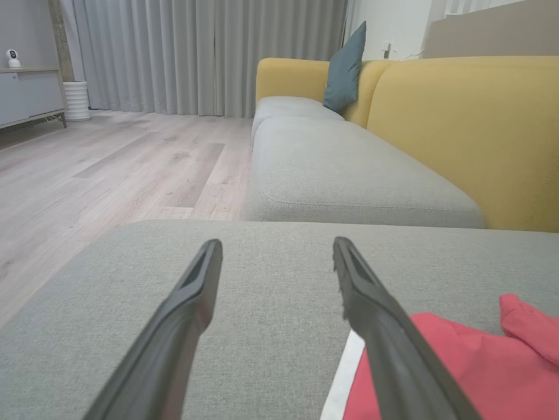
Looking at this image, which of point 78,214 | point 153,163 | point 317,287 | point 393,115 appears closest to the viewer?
point 317,287

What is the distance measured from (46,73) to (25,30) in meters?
0.600

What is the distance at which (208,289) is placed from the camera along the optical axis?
0.084 metres

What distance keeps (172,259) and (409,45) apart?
2060 mm

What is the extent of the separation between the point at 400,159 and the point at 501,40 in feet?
2.342

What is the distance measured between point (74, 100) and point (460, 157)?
3284 millimetres

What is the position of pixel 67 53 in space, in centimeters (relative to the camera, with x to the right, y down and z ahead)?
(-202.2, -149.5, 265.7)

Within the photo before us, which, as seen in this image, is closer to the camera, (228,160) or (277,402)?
(277,402)

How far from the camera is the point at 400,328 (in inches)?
2.63

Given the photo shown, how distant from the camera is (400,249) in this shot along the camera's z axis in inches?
15.50

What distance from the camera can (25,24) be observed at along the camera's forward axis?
2.379 metres

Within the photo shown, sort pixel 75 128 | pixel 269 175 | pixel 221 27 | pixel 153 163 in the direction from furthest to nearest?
pixel 221 27 > pixel 75 128 > pixel 153 163 > pixel 269 175

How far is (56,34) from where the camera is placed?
261.7 centimetres

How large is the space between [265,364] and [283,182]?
500mm

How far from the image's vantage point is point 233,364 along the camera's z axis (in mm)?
224

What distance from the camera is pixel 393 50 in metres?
2.038

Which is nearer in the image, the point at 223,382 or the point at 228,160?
the point at 223,382

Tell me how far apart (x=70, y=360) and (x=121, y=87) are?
157.10 inches

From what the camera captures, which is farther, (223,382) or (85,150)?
(85,150)

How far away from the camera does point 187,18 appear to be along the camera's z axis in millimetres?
3177

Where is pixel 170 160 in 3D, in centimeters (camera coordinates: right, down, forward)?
(-72.4, -33.0, 188.8)

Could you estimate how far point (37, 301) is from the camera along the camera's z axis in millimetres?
289

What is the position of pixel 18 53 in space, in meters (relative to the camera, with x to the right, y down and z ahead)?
(-2.236, -1.341, 2.340)
